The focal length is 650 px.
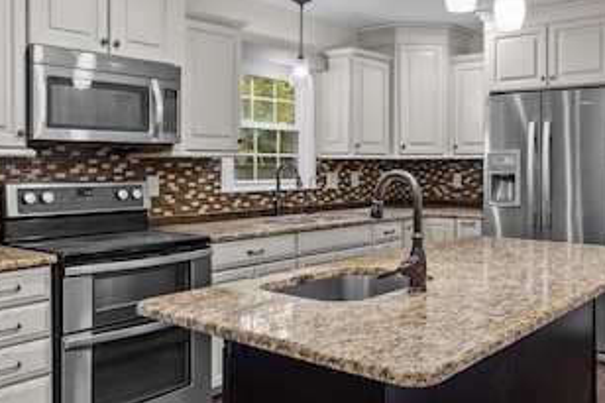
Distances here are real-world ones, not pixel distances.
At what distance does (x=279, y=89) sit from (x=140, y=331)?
235cm

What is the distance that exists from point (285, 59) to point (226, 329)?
11.3ft

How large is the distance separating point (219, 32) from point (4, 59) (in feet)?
4.30

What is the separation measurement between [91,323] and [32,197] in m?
0.72

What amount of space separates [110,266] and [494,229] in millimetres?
2620

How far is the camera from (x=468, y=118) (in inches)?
197

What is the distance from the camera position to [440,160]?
5.44 m

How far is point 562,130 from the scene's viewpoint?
409 centimetres

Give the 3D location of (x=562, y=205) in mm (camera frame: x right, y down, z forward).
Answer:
(1695, 25, 4108)

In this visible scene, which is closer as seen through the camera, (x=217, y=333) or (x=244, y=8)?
(x=217, y=333)

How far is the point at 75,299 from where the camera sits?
2.86 meters

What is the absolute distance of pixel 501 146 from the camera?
4.37 metres

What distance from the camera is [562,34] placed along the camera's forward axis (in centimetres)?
417

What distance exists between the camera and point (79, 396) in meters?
2.90

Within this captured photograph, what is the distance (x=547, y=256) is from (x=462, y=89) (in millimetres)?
2706

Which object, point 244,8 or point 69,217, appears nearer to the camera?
point 69,217

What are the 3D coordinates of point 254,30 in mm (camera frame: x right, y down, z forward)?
(-328, -1200, 4552)

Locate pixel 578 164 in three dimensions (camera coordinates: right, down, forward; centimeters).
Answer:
(177, -24, 403)

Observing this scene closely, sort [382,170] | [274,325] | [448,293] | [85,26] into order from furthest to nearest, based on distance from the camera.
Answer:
[382,170]
[85,26]
[448,293]
[274,325]

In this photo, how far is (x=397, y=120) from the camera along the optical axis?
5.09m

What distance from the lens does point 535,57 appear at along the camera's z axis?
169 inches

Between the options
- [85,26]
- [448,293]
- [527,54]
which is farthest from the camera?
[527,54]
